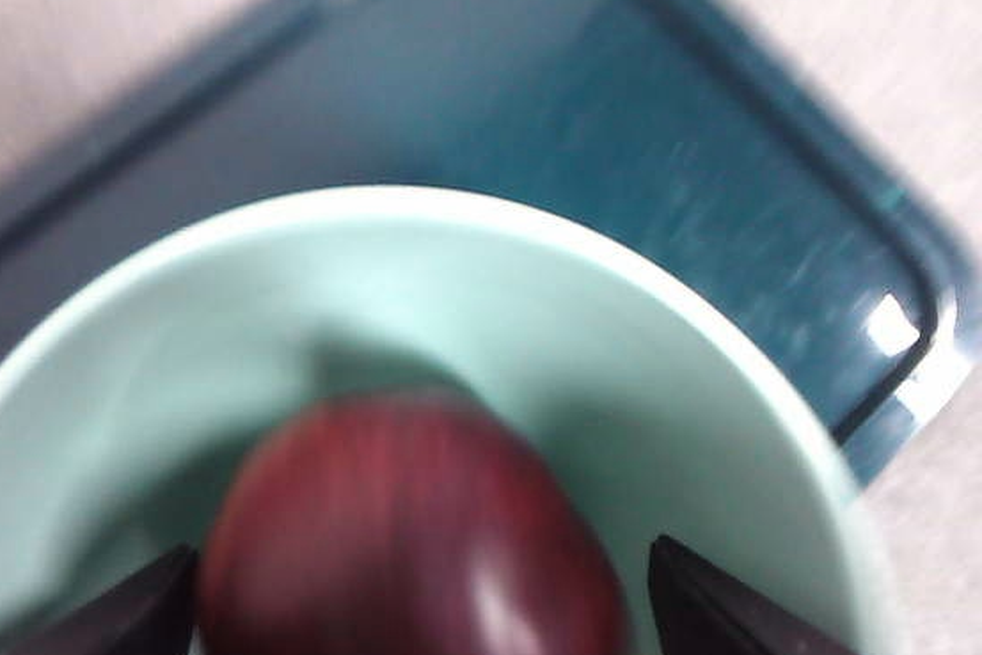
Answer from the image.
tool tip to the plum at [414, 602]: 2.8 cm
